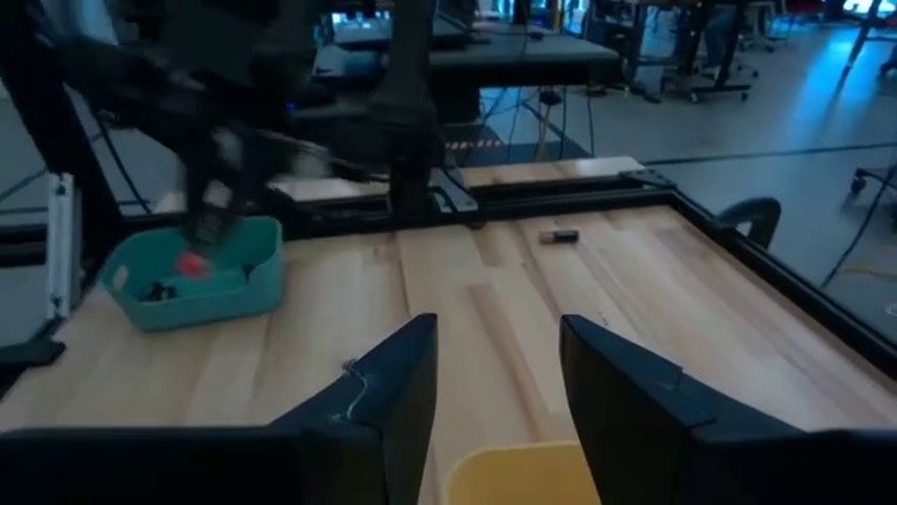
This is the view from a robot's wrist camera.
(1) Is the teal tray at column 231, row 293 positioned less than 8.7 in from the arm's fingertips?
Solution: No
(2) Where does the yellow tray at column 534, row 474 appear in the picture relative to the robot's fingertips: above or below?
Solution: The yellow tray at column 534, row 474 appears below the robot's fingertips in the picture.
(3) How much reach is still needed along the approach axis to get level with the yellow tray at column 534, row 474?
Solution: The yellow tray at column 534, row 474 is 112 mm ahead.
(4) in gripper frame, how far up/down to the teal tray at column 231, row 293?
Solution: It's 125 mm down.
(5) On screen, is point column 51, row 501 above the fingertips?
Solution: No.
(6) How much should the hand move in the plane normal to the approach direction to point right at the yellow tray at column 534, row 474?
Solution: Move 38 mm right and 162 mm down.
